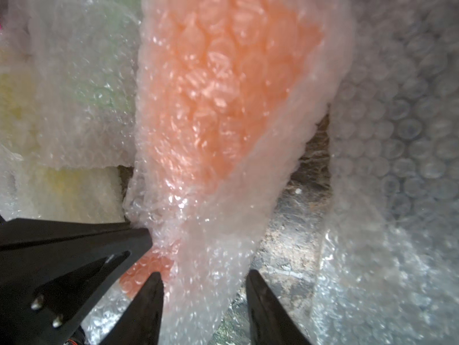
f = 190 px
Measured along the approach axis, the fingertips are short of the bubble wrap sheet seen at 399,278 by 15 mm.
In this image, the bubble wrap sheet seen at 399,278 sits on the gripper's right.
